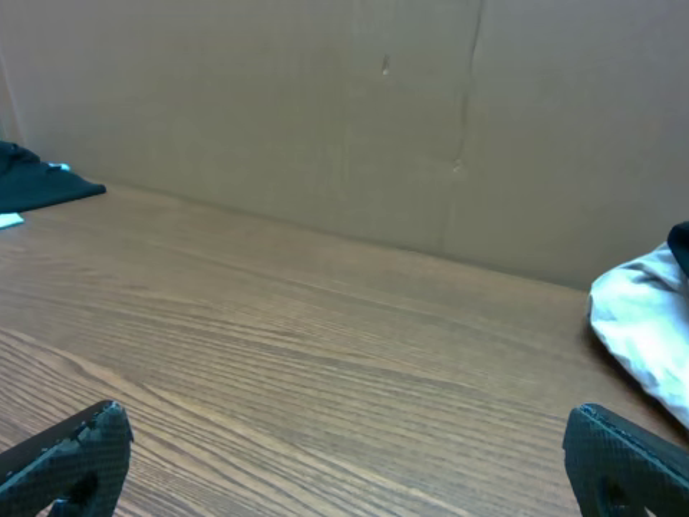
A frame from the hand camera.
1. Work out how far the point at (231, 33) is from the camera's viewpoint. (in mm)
Its depth is about 619 mm.
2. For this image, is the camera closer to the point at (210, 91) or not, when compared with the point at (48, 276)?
No
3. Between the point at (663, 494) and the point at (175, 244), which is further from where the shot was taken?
The point at (175, 244), I'd say.
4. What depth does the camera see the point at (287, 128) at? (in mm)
Roughly 649 mm from the viewpoint.
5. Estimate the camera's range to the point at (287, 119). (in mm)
Close to 643 mm.
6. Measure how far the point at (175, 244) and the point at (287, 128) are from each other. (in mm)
Just about 220 mm.
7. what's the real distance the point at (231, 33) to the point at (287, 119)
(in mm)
Straight line: 133 mm.
